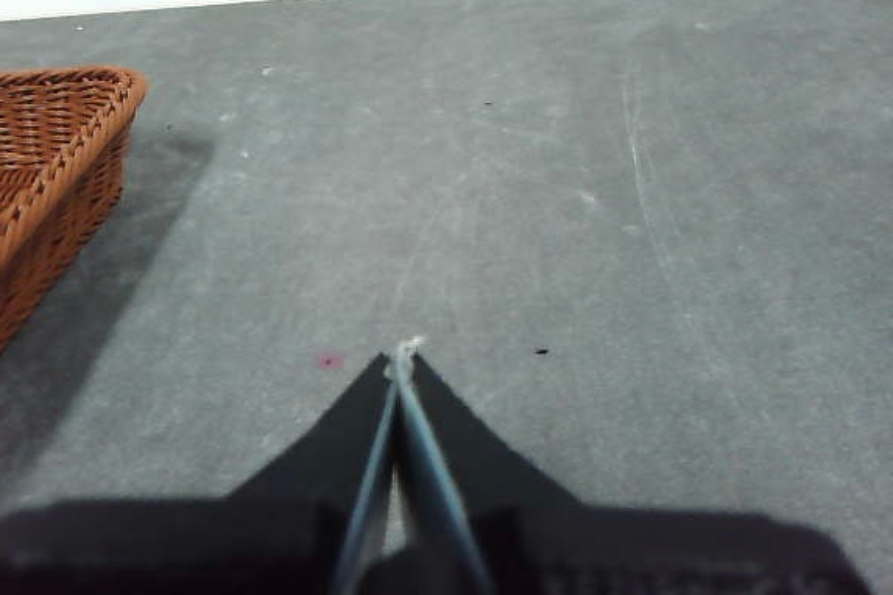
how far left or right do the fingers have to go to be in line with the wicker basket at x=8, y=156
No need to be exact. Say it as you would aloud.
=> Left two hundred thirty-eight millimetres.
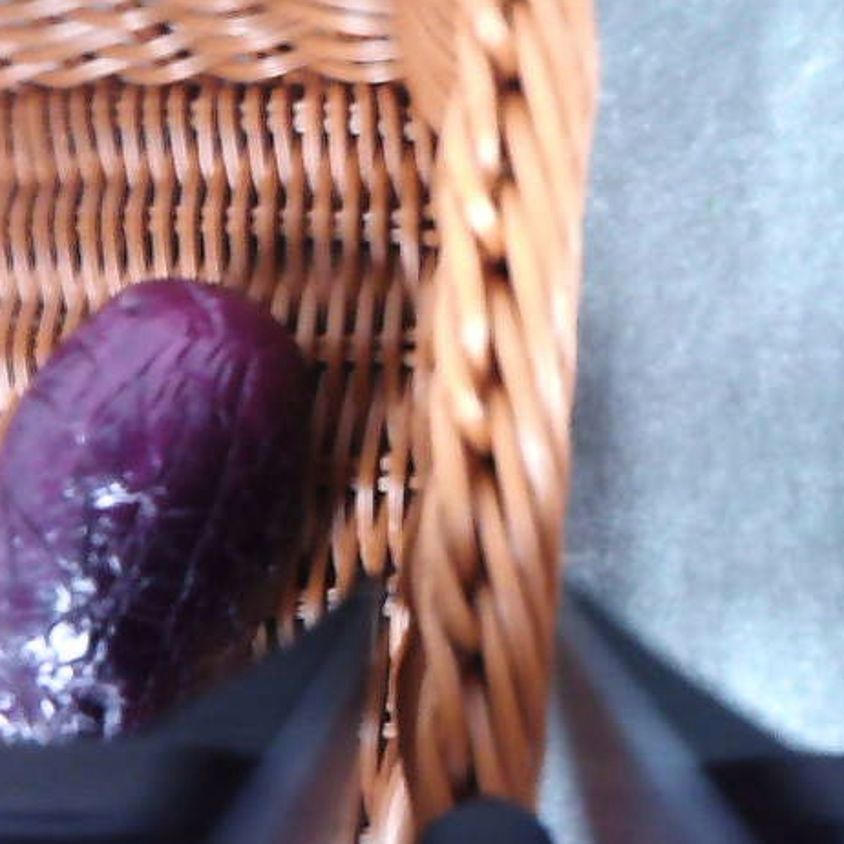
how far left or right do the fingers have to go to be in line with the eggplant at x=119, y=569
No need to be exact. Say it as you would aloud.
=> Left forty-seven millimetres.
